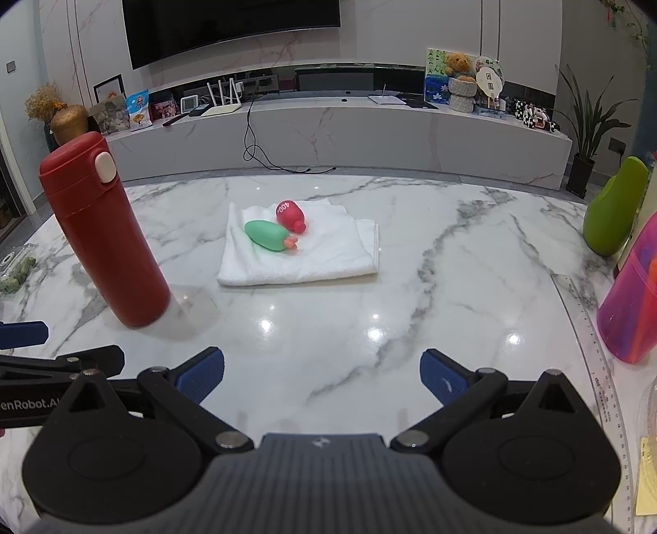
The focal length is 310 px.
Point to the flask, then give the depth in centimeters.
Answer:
(103,234), 19.0 centimeters

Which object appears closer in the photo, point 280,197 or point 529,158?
point 280,197

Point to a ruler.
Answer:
[596,353]

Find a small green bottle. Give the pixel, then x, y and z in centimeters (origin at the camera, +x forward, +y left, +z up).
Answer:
(267, 235), at (30.6, 5.6, 4.2)

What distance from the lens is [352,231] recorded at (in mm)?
333

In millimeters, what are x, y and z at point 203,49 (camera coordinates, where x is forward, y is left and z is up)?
(1250, 662, 1250)

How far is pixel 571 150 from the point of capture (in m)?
1.155

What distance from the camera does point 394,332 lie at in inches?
9.52

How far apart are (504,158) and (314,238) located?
137.3 centimetres

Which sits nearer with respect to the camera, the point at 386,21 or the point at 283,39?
the point at 386,21

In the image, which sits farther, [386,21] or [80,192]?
[386,21]

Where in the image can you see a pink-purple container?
(628, 300)

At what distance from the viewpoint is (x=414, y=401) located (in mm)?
197

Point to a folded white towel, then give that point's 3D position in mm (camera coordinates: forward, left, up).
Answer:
(304, 251), at (305, 19, 26)

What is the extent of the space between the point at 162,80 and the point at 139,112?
236mm

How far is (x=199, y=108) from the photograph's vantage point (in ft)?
4.659

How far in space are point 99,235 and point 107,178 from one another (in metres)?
0.044

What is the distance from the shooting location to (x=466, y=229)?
33.9 cm

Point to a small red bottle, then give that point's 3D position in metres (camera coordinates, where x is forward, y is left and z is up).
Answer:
(290,216), at (0.326, 0.035, 0.066)

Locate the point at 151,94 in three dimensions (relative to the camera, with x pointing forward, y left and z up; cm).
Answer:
(145.1, 107.7, 114.1)

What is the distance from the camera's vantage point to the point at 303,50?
4.092ft

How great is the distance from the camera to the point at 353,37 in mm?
1168

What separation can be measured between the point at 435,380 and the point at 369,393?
9.7 cm
